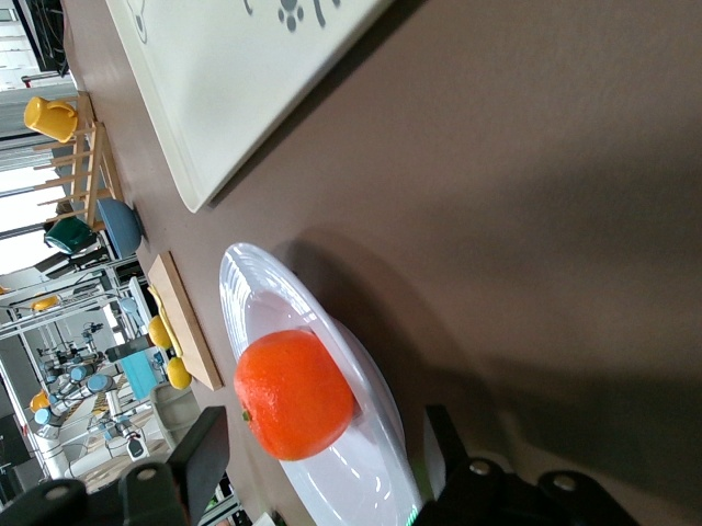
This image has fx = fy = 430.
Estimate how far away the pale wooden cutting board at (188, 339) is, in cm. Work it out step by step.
Actual size ≈ 23.7 cm
Edge pixels: (156, 259), (208, 387)
Size in pixels = sqrt((208 - 156)^2 + (387 - 259)^2) = 138 px
Distance = focal length * actual size / size in pixels = 430 * 23.7 / 138 = 73.8 cm
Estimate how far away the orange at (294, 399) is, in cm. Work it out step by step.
Actual size ≈ 6.9 cm
Edge pixels: (260, 339), (323, 448)
Size in pixels = sqrt((323 - 260)^2 + (448 - 339)^2) = 126 px
Distance = focal length * actual size / size in pixels = 430 * 6.9 / 126 = 23.5 cm
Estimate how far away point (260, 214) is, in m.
0.293
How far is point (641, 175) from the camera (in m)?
0.093
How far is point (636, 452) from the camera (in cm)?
11.6
